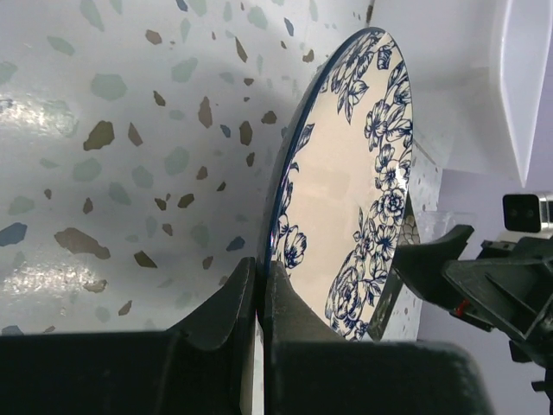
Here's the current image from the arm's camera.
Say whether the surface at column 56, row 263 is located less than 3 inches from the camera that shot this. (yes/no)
No
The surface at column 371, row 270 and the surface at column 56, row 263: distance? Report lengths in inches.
8.4 inches
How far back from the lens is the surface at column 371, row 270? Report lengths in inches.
10.7 inches
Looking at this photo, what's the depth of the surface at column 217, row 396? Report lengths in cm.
5.5 centimeters
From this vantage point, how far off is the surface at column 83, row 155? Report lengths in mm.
178 millimeters
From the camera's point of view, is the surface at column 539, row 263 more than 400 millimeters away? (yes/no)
No
